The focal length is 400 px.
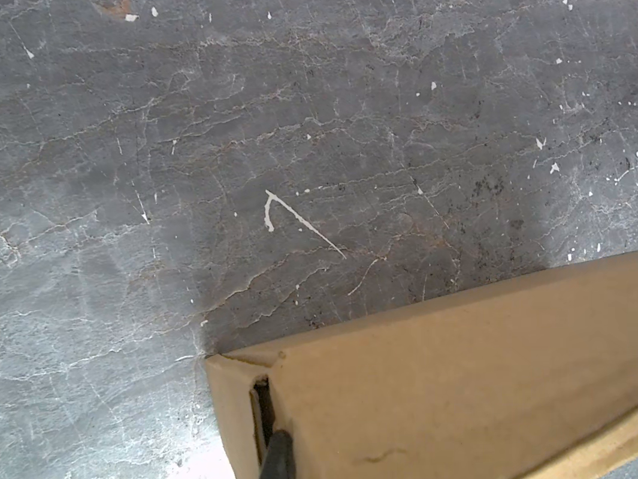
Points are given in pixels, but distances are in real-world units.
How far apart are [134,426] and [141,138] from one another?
15.6 centimetres

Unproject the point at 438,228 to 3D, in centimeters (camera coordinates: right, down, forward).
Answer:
(8.9, -0.8, 30.9)

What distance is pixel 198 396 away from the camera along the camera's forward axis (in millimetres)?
242

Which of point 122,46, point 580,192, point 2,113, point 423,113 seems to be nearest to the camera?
point 2,113

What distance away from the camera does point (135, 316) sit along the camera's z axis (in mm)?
230

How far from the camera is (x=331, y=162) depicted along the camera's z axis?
278mm

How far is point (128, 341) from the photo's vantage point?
0.749 ft

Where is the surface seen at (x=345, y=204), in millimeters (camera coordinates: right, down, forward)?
(18, -23, 281)

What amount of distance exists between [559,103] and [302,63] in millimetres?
238

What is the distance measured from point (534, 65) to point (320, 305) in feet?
0.882

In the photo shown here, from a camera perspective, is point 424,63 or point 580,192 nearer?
point 424,63

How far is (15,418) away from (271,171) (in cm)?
19.1

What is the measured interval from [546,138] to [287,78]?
23.2cm

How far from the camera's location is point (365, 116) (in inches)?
11.34

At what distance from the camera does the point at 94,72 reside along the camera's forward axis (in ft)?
0.735

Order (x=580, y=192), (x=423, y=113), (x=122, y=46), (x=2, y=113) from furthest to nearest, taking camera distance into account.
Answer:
(x=580, y=192), (x=423, y=113), (x=122, y=46), (x=2, y=113)

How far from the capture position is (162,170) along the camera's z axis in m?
0.237

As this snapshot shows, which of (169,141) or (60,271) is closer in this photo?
(60,271)

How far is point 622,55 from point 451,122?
0.215 meters

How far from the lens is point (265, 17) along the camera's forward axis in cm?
26.3

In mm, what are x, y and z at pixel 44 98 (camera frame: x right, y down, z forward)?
(-154, -74, 215)

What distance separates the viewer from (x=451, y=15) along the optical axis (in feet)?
1.048

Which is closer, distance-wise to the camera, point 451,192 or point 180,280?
point 180,280
